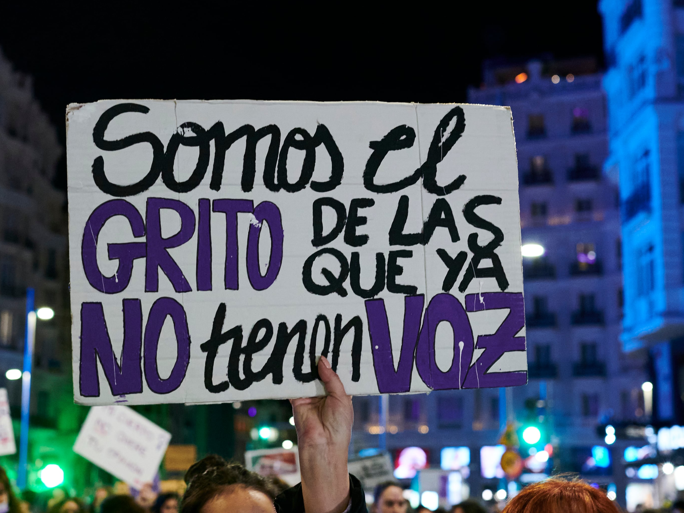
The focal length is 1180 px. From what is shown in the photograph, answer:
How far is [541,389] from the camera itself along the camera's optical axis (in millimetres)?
68628

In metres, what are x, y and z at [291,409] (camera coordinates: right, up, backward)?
(-0.13, -0.38, -2.94)

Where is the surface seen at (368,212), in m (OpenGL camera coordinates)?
(0.07, 0.12, -3.29)

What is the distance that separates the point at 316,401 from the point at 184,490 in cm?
121

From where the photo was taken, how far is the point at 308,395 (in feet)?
9.86

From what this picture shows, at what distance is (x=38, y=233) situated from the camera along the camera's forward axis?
7249 centimetres

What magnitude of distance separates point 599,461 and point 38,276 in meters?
47.4

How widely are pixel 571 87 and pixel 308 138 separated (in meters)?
72.8

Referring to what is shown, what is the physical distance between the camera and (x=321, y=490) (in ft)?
8.55

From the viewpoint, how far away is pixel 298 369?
308 cm

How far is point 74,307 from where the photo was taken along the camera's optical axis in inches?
120

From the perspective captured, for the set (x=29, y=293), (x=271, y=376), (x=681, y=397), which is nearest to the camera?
(x=271, y=376)

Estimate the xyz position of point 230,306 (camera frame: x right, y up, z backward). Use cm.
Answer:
(-30, -13, -316)

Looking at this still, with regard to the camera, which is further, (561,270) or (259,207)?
(561,270)

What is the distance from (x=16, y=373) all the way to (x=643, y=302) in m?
37.0

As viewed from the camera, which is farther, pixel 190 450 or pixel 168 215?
pixel 190 450

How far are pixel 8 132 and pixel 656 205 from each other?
4279 cm

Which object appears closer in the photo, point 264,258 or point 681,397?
point 264,258

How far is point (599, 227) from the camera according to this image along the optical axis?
70807 millimetres

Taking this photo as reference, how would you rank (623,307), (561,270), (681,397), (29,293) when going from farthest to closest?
(561,270), (623,307), (681,397), (29,293)

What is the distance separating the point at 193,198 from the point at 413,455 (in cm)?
5651

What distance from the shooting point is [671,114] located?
1488 inches

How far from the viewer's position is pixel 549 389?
68896 mm
